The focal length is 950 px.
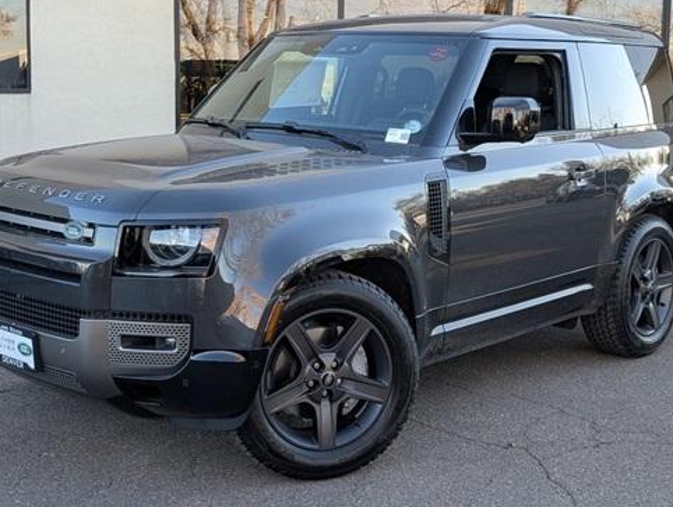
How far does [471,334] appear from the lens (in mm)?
4548

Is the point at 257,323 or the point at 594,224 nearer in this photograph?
the point at 257,323

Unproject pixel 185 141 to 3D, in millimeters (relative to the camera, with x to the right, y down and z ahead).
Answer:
(-732, -540, 4591)

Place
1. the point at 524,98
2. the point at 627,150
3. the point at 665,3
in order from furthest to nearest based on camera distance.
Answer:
1. the point at 665,3
2. the point at 627,150
3. the point at 524,98

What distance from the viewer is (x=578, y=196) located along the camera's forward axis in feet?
16.4

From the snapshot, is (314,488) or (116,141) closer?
(314,488)

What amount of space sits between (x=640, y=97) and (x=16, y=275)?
150 inches

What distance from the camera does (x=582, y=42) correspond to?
5313mm

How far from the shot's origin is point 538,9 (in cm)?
1288

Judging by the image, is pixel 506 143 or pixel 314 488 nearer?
pixel 314 488

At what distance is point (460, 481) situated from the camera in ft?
12.9

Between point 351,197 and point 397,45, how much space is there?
122 cm

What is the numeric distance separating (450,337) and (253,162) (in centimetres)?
124

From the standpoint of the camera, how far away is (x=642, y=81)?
5.79m

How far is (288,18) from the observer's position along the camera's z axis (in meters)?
12.0

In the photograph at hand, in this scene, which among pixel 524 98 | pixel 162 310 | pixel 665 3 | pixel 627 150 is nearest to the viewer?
pixel 162 310

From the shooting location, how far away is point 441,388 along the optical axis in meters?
5.08

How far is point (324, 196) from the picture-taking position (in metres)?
3.79

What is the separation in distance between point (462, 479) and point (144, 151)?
1.99 meters

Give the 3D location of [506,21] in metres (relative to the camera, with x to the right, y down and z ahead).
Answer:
(0.89, -1.21, 4.94)

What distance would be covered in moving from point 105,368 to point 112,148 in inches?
49.8

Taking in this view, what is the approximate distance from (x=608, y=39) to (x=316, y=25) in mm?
1727

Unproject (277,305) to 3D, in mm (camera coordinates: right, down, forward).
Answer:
(-223, 193, 3584)
